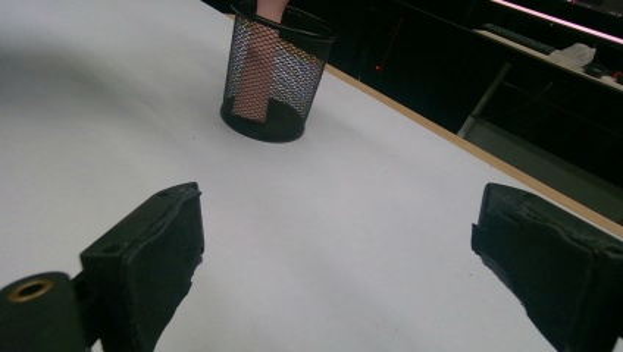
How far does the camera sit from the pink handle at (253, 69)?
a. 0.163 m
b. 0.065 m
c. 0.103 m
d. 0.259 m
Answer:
d.
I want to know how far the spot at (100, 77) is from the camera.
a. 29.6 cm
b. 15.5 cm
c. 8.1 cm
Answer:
a.
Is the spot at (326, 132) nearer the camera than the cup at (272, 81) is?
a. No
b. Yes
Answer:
a.
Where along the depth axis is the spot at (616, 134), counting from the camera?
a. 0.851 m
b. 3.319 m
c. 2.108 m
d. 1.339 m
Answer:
d.
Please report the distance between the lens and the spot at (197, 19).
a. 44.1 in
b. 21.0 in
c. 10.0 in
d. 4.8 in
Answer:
b.
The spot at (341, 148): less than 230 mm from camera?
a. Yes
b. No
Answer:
b.
